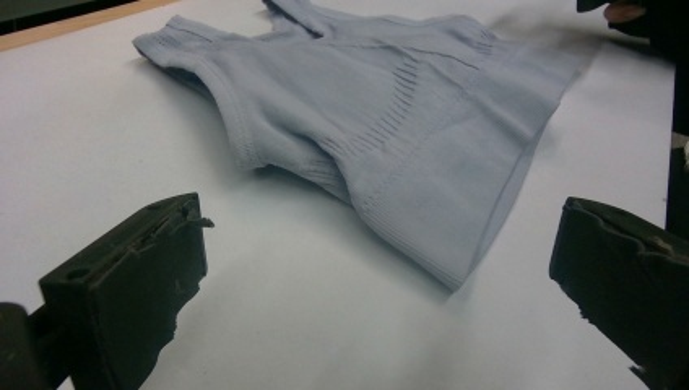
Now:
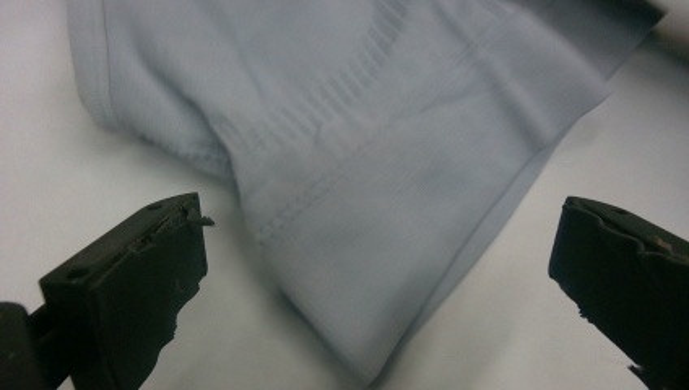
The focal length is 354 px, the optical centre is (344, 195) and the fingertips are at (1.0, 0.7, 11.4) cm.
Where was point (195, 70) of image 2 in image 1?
[301, 118]
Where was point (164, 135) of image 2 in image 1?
[290, 159]
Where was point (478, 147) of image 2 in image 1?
[484, 147]
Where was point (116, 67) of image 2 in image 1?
[253, 124]
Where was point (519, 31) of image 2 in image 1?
[489, 77]
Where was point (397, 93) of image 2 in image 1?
[424, 120]
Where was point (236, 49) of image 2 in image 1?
[316, 109]
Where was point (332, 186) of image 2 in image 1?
[402, 173]
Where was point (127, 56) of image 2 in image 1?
[257, 117]
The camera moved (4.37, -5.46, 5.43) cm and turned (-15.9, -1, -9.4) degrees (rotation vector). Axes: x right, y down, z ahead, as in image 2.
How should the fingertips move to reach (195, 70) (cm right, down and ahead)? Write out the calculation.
In image 1: (301, 118)
Lens distortion: small
Without the rotation = (301, 118) rotated by (15.9, 1, 9.4) degrees = (326, 0)
Parallax in x = 326 - 195 = 131 px
Pixels from centre = 326 - 344 = -18 px
Depth = (focal length * move right - pixels from centre * move ahead) / parallax = (354 * 4.37 - (-18) * 5.43) / 131 = (1546.98 - (-97.74)) / 131 = 1644.72 / 131 = 12.6 cm
Right of the camera = (x - centre x) * depth / focal length = (195 - 344) * 12.6 / 354 = -5.3 cm
Down from the camera = (y - centre y) * depth / focal length = (70 - 195) * 12.6 / 354 = -4.4 cm
Offset = (right, down, depth) - fingertips = (-5.3, -4.4, 12.6) - (1.0, 0.7, 11.4) = (-6.3, -5.1, 1.2) cm
If I closed now, would that point be between the fingertips? no
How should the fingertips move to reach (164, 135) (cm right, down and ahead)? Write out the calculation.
In image 1: (290, 159)
Lens distortion: small
Without the rotation = (290, 159) rotated by (15.9, 1, 9.4) degrees = (308, 46)
Parallax in x = 308 - 164 = 144 px
Pixels from centre = 308 - 344 = -36 px
Depth = (focal length * move right - pixels from centre * move ahead) / parallax = (354 * 4.37 - (-36) * 5.43) / 144 = (1546.98 - (-195.48)) / 144 = 1742.46 / 144 = 12.1 cm
Right of the camera = (x - centre x) * depth / focal length = (164 - 344) * 12.1 / 354 = -6.2 cm
Down from the camera = (y - centre y) * depth / focal length = (135 - 195) * 12.1 / 354 = -2.1 cm
Offset = (right, down, depth) - fingertips = (-6.2, -2.1, 12.1) - (1.0, 0.7, 11.4) = (-7.2, -2.8, 0.7) cm
If I closed now, would that point be between the fingertips? no
